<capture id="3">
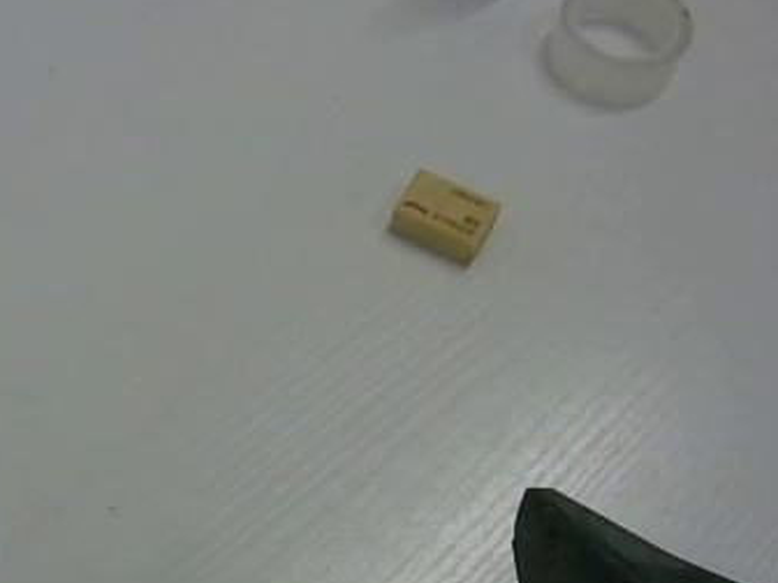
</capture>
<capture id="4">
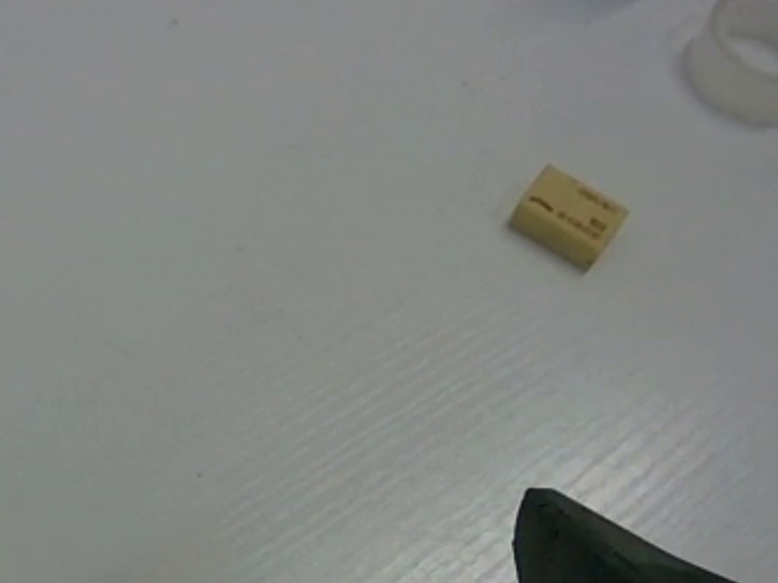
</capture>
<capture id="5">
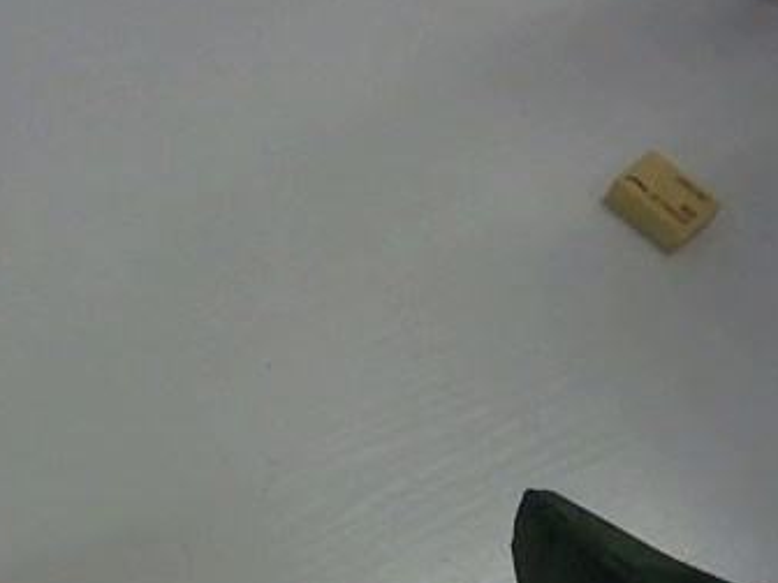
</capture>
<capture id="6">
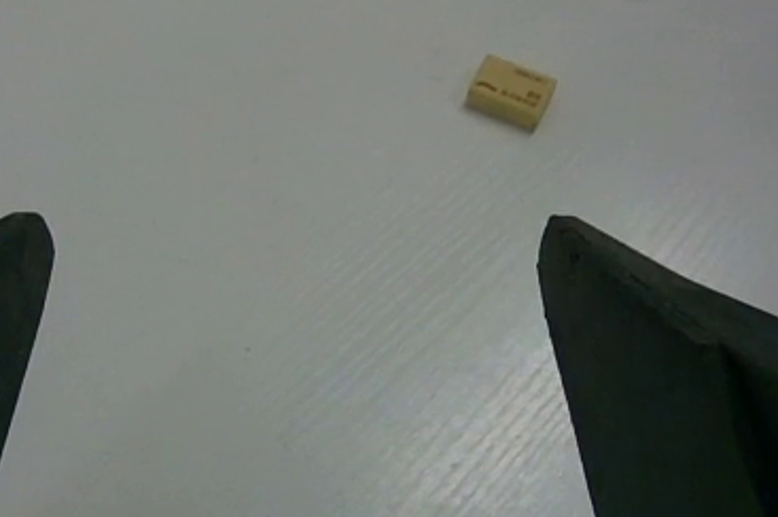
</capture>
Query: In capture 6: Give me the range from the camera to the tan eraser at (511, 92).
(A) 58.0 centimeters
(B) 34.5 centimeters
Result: (B) 34.5 centimeters
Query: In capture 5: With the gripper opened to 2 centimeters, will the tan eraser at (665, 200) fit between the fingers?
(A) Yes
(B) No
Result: (B) No
